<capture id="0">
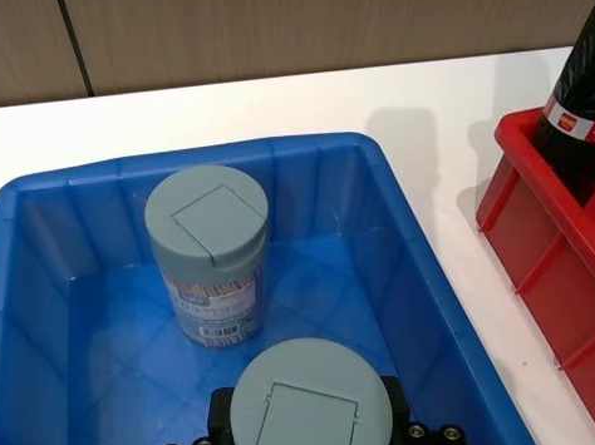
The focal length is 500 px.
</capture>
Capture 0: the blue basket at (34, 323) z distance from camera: 19.5 centimeters
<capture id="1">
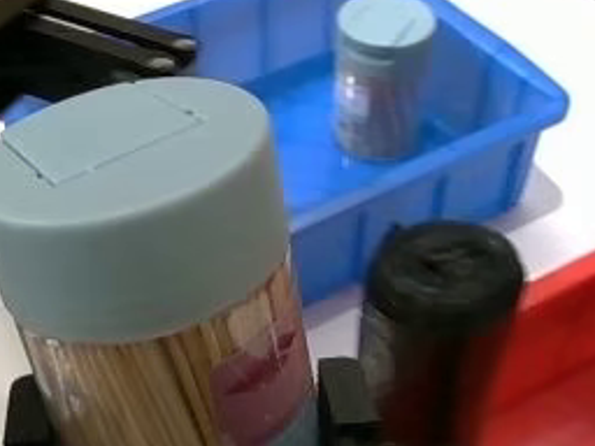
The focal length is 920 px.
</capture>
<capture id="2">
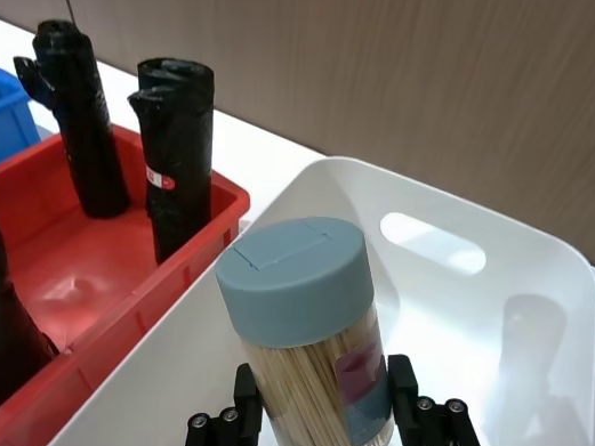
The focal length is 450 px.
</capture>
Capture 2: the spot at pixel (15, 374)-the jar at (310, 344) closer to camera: the jar at (310, 344)
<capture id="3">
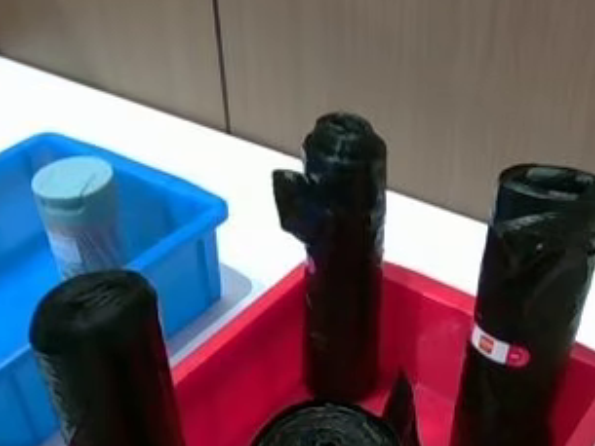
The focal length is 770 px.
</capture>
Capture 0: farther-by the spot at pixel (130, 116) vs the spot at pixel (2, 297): 18.6 centimeters
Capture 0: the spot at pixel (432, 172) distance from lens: 34.2 centimeters
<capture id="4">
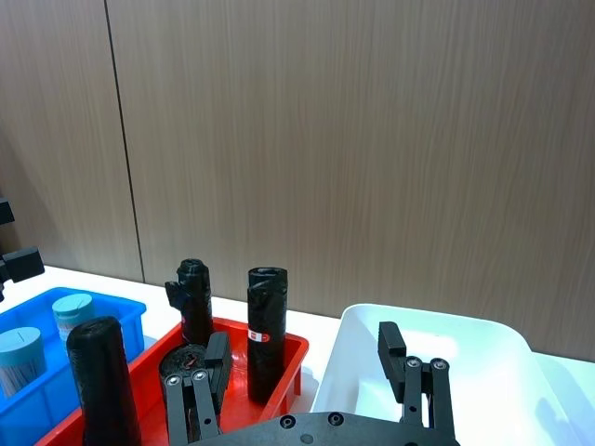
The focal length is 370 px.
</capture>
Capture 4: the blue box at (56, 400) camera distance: 40.7 centimeters
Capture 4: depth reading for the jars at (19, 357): 41.4 centimeters
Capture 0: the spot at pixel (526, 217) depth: 26.4 centimeters
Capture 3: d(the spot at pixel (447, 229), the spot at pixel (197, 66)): 26.6 centimeters
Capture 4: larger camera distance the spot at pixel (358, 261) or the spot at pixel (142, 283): the spot at pixel (142, 283)
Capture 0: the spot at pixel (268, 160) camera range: 23.7 centimeters
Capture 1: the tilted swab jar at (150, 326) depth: 12.4 centimeters
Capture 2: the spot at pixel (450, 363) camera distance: 33.4 centimeters
